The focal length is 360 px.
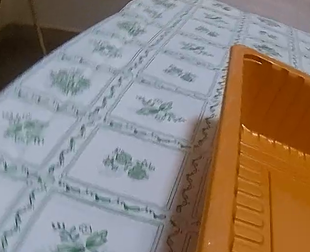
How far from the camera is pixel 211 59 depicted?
0.473 metres

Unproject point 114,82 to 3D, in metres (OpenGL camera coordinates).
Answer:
(-0.043, 0.046, -0.376)

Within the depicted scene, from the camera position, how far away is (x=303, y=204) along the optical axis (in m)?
0.260

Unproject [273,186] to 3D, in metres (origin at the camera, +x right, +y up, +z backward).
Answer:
(0.094, -0.047, -0.270)

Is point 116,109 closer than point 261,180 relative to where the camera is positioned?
No

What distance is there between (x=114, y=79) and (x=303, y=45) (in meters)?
0.411

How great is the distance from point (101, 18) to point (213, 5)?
96.0 cm

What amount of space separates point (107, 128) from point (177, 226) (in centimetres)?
11.7

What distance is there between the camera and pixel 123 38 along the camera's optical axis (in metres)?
0.466

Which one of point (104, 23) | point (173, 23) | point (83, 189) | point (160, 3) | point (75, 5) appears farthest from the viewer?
point (75, 5)

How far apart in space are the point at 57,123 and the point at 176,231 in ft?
0.476

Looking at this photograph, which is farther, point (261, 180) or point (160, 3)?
point (160, 3)

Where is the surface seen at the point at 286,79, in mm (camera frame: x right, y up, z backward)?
(110, 42, -291)

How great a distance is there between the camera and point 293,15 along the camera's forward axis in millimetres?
793

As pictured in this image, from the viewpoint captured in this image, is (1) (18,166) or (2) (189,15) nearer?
(1) (18,166)

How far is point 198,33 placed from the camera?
54.2 cm

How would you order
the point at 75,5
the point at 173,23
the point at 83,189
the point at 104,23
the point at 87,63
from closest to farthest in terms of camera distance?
1. the point at 83,189
2. the point at 87,63
3. the point at 104,23
4. the point at 173,23
5. the point at 75,5

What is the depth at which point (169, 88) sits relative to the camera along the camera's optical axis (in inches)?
15.23

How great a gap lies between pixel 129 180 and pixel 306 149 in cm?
16.8

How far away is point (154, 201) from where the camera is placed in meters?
0.254

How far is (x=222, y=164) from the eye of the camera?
0.554 ft

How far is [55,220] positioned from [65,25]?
1.520 metres

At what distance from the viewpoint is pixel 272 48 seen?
1.832 ft
